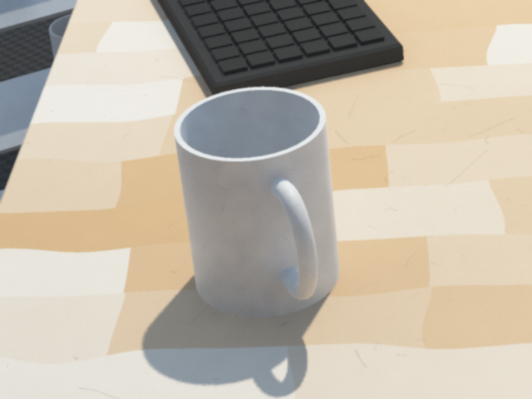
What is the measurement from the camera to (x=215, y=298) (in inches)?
36.84

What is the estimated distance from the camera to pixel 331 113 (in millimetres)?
1115

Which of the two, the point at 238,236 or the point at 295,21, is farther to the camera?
the point at 295,21

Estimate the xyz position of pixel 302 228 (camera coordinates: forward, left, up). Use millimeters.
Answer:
(867, -18, -14)

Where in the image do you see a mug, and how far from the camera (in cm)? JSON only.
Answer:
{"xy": [258, 200], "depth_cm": 89.1}

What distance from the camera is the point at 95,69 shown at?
1.20m

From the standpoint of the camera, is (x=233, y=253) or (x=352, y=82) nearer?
(x=233, y=253)

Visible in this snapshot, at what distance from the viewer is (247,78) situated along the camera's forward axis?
44.88 inches

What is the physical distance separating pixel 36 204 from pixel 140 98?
138 mm

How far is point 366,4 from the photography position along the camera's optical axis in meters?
1.22

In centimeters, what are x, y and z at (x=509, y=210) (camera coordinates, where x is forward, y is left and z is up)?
(99.5, -13.9, -0.6)

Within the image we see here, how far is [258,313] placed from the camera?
3.044 ft

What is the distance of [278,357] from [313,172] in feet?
0.32

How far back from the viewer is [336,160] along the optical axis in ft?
3.49

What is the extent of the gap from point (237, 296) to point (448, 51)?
0.32m

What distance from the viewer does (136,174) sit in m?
1.07

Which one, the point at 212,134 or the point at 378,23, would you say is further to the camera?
the point at 378,23

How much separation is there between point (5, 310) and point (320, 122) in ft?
0.67
